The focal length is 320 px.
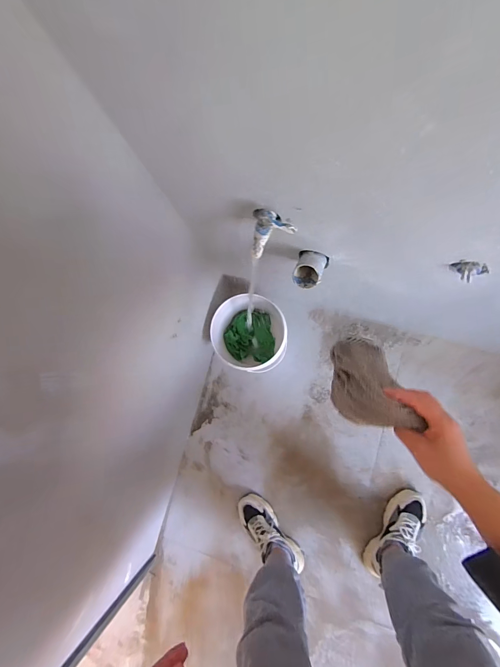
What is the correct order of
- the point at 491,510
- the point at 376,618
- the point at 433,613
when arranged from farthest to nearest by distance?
1. the point at 376,618
2. the point at 433,613
3. the point at 491,510

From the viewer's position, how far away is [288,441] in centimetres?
102.5

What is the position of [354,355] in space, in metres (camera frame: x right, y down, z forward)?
(0.164, 0.035, 0.499)

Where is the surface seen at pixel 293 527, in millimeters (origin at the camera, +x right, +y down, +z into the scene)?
(137, 612, 1006)

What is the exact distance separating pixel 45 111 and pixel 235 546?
3.761ft

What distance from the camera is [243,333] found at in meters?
1.028

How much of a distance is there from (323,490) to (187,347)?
0.628 metres

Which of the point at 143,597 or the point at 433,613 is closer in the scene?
the point at 433,613

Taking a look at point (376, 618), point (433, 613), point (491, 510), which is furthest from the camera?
point (376, 618)

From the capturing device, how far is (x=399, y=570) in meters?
0.725

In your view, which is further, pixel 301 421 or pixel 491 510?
pixel 301 421

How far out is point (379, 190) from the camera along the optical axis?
105.0 centimetres

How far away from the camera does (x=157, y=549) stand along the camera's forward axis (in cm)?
104.3

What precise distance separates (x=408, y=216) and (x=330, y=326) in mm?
434

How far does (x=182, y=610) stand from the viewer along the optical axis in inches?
40.12

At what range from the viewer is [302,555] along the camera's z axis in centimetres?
96.3

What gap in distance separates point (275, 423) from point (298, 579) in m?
0.402

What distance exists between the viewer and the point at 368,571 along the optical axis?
930 millimetres

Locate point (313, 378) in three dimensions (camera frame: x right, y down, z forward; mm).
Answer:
(206, 147, 1032)

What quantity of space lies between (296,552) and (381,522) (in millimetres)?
269

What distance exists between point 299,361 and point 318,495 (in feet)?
1.391

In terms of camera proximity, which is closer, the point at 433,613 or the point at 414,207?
the point at 433,613

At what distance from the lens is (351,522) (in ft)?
3.202
